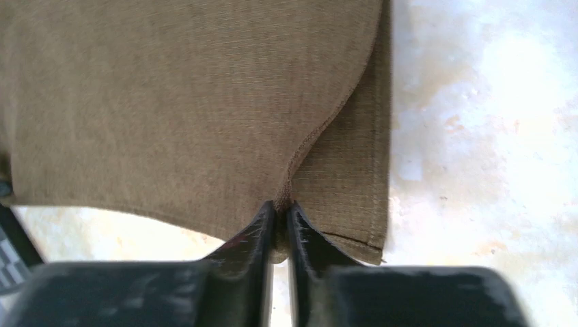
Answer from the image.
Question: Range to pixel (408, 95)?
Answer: 5.7 in

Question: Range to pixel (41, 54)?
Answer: 10.5 in

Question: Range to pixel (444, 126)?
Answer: 5.6 in

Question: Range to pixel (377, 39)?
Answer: 5.6 in

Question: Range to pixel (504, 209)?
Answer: 5.6 in

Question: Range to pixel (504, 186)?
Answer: 5.5 in

